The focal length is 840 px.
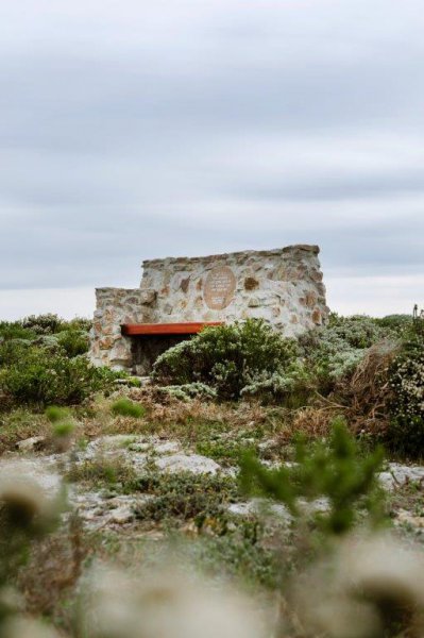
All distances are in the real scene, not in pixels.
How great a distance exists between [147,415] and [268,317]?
6.14 m

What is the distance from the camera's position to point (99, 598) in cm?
293

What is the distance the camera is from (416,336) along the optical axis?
8.83 meters

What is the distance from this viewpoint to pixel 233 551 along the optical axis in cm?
387

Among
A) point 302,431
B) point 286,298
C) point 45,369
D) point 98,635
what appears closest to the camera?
point 98,635

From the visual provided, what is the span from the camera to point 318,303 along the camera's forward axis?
1631cm

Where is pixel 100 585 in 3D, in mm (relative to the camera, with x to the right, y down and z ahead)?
(-422, 1006, 3160)

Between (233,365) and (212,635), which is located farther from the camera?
(233,365)

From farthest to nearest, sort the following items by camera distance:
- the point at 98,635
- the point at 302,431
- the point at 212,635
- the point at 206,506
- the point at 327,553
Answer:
the point at 302,431 → the point at 206,506 → the point at 327,553 → the point at 98,635 → the point at 212,635

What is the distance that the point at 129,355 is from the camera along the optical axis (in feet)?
55.1

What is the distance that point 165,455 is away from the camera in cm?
738

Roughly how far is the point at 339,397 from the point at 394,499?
3.37m

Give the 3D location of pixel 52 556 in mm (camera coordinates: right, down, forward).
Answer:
(-628, 935, 3293)

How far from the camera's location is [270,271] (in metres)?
16.2

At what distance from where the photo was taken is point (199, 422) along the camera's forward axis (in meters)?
9.48

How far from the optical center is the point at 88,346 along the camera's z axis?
1950cm

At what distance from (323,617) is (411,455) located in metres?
5.16

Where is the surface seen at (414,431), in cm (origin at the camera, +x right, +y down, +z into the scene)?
(189, 104, 779)

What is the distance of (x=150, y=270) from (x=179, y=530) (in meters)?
13.4

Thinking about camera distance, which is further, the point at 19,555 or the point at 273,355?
the point at 273,355

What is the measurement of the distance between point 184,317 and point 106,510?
37.5ft

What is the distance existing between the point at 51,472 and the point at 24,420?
339 centimetres

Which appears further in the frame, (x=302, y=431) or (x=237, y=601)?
(x=302, y=431)
